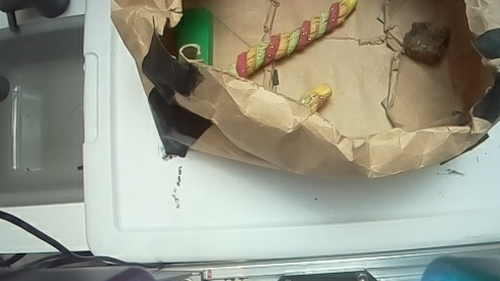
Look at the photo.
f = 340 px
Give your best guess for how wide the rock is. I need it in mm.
36 mm

